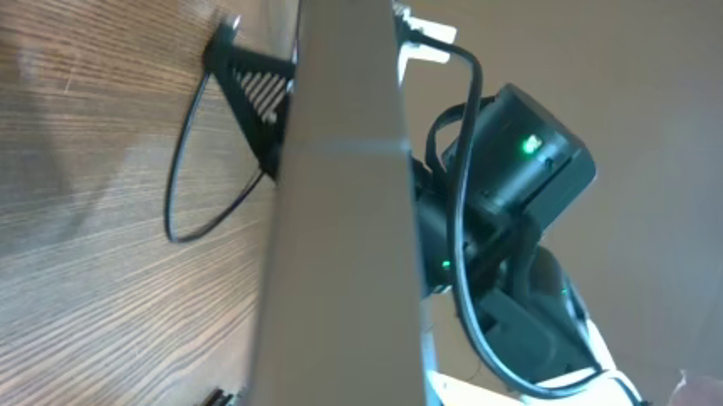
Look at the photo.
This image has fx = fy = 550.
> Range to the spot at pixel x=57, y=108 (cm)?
22.7
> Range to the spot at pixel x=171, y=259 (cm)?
39.4
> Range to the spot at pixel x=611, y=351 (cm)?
95.3
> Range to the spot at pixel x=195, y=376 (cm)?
54.6
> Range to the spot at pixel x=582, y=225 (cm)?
93.3
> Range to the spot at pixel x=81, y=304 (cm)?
29.7
